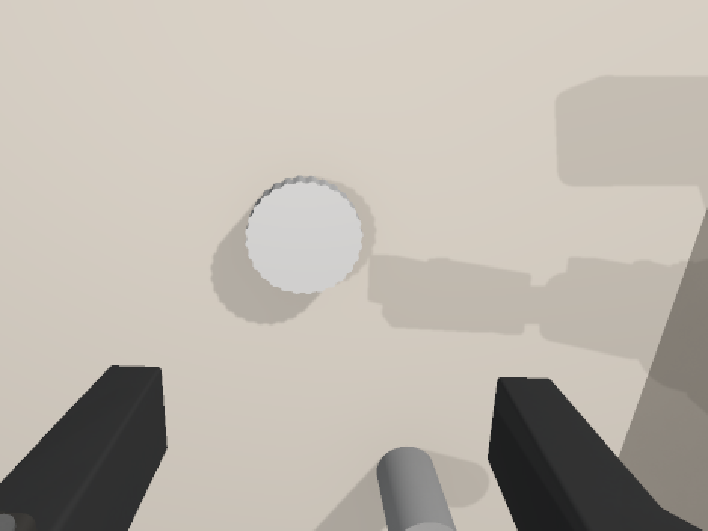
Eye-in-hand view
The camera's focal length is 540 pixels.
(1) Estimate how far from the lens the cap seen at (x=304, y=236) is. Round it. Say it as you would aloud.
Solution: twenty centimetres
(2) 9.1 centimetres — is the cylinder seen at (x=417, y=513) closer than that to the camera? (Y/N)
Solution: N
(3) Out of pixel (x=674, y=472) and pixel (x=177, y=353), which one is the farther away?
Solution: pixel (x=674, y=472)
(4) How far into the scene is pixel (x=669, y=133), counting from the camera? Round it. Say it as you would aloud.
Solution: twenty-one centimetres
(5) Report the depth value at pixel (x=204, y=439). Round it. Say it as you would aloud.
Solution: twenty-three centimetres
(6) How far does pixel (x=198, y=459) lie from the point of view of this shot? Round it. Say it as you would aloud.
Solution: twenty-four centimetres
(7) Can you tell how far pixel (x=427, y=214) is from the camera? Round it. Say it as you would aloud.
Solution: twenty-one centimetres
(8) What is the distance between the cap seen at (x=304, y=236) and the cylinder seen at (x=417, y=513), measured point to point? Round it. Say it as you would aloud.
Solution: eleven centimetres
